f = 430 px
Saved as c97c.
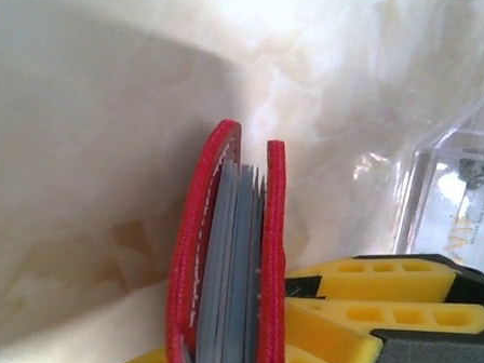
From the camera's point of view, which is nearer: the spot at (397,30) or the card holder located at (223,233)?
card holder located at (223,233)
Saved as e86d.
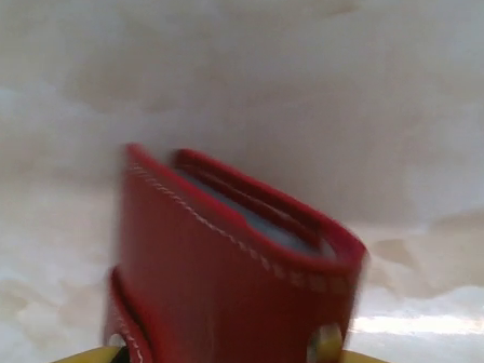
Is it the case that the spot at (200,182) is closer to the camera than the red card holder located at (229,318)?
nope
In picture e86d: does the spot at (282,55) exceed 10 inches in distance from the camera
nope
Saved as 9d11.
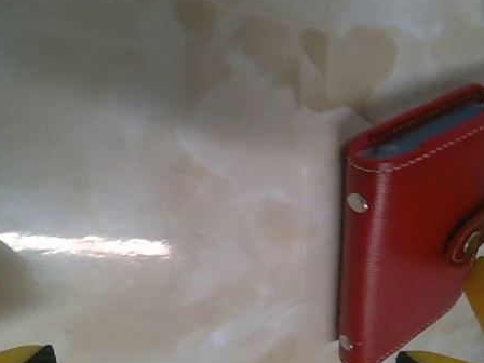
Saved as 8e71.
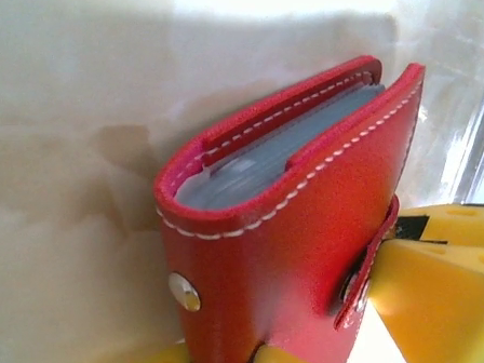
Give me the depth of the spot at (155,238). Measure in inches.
3.1
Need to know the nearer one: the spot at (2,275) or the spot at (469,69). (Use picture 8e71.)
spot at (2,275)
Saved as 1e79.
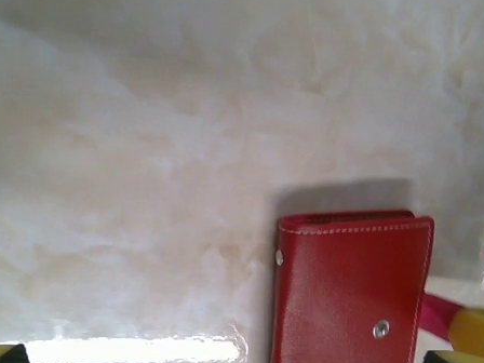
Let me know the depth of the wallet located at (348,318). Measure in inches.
7.4
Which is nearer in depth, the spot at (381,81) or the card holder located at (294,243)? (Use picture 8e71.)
card holder located at (294,243)
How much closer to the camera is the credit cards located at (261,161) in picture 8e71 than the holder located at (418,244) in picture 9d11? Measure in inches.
3.2
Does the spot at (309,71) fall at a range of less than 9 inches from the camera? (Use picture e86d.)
yep
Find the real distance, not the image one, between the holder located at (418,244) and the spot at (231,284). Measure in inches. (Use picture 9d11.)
2.8
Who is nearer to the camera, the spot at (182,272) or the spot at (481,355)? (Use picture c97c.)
spot at (182,272)
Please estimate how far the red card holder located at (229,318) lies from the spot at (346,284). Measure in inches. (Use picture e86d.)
0.9
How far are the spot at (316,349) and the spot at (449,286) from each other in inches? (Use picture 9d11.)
2.6
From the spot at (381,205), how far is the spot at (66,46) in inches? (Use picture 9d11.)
3.9
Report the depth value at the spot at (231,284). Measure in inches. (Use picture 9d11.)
5.4
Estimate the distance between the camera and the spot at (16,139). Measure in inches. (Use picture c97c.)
2.8
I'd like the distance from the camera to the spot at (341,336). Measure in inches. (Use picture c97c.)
4.3
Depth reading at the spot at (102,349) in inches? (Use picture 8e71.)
3.2
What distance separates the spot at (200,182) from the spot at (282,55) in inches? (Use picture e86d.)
1.6
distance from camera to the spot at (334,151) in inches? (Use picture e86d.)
4.8
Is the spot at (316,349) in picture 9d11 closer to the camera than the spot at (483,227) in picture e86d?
nope
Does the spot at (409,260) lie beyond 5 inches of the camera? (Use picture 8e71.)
nope
